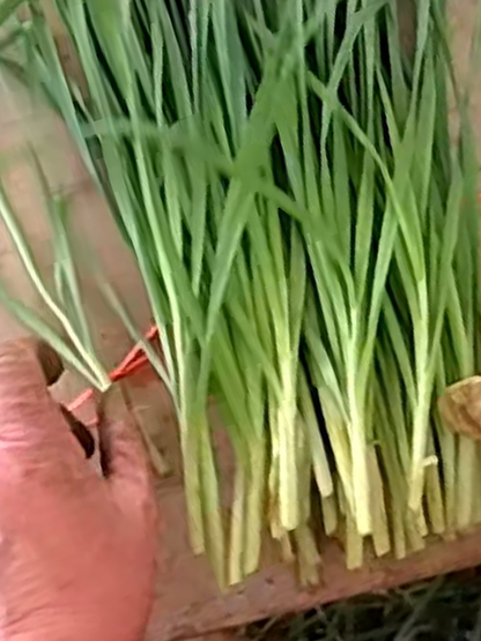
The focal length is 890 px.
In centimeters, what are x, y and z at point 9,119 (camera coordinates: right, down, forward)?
(-11.2, -9.9, 44.4)

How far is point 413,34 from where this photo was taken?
0.418 metres

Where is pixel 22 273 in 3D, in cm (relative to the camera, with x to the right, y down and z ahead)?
(-9.8, -2.2, 41.6)

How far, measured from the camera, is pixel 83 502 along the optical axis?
307 mm

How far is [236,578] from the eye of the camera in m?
0.336

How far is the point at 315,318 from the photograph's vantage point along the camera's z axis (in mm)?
362

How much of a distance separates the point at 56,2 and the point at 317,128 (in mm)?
170

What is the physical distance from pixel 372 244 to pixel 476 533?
0.124 metres

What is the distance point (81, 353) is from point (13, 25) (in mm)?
187

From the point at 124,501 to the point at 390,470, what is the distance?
103 mm

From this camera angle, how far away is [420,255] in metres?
0.353

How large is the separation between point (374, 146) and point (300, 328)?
8.6 centimetres

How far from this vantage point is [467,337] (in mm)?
358

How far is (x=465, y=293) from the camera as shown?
36.2 centimetres

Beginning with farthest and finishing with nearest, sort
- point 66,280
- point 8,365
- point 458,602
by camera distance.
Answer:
point 458,602 > point 66,280 > point 8,365

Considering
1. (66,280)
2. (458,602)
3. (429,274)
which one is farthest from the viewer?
(458,602)

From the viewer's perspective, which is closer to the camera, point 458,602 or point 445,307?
point 445,307

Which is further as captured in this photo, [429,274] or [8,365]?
[429,274]

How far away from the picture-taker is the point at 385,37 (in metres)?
0.409

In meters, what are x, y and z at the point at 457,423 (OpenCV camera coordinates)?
(0.084, 0.040, 0.340)

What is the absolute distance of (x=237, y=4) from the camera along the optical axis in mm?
416

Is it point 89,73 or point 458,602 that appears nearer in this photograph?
point 89,73

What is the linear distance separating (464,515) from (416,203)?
0.127 m
